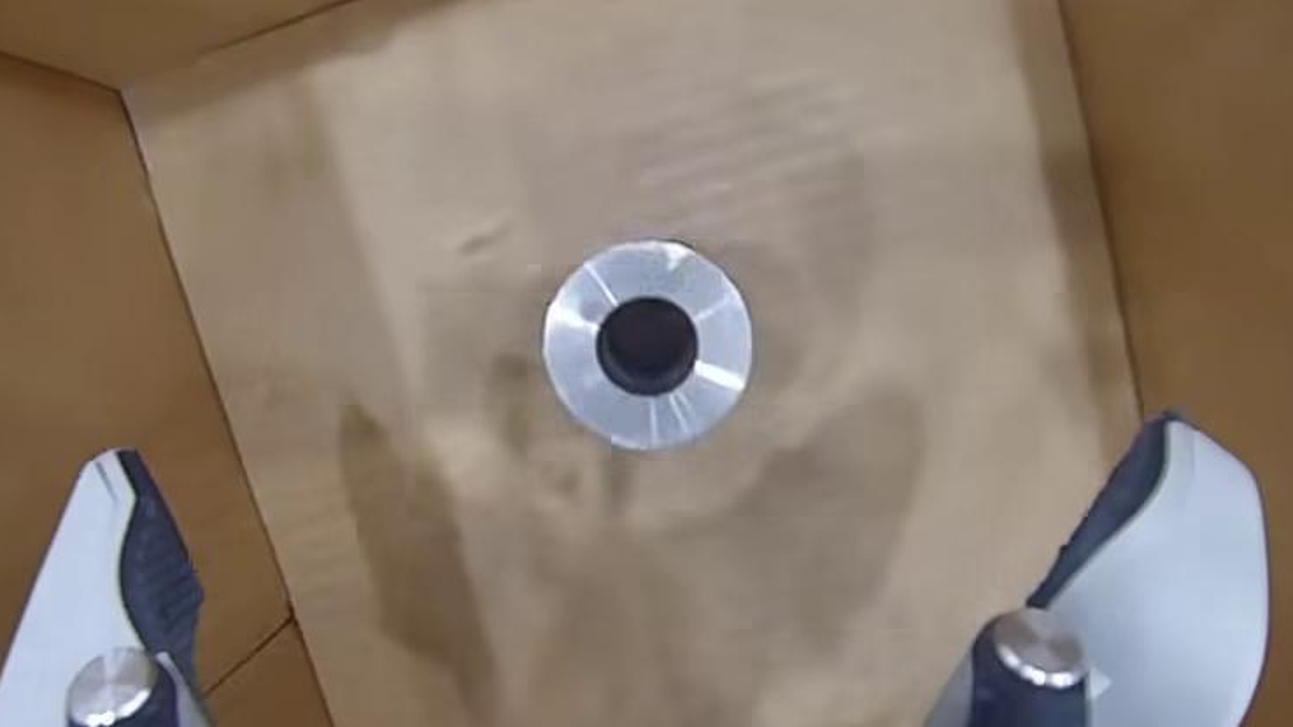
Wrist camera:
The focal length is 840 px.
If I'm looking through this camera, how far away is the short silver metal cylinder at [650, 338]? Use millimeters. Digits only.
155

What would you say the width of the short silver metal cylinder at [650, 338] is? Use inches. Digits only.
1.5

